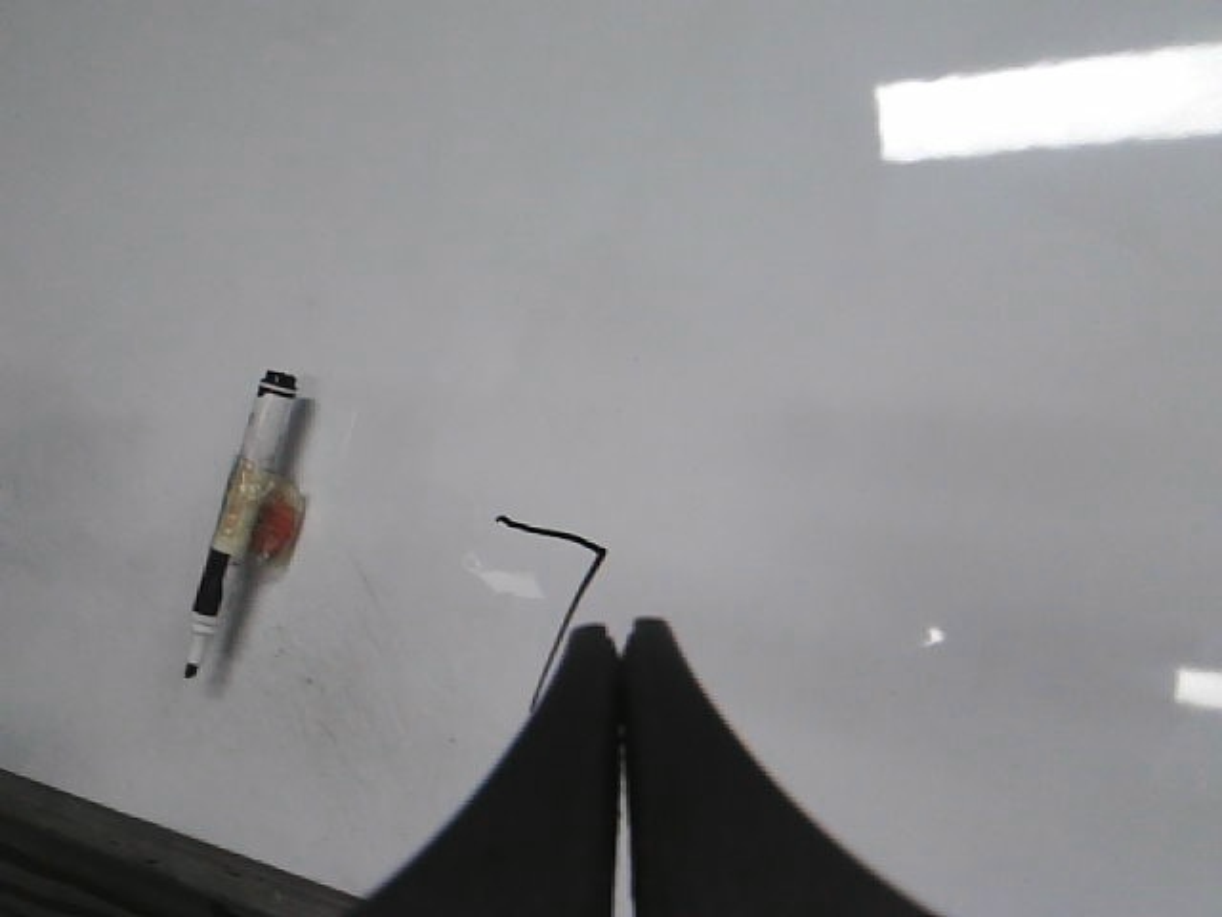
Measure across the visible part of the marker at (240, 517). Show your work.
Real span ≈ 13.6 cm
Edges: (190, 676), (286, 374)
Span in pixels = √((286 - 190)² + (676 - 374)²) = 317 px
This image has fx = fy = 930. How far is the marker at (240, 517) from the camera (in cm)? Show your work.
Depth = focal length × real span / span in pixels = 930 × 13.6 / 317 = 39.9 cm
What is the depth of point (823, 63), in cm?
34.6
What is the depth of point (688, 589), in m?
0.340
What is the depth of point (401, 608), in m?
0.391
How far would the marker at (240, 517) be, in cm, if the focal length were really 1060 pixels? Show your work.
Depth = focal length × real span / span in pixels = 1060 × 13.6 / 317 = 45.5 cm
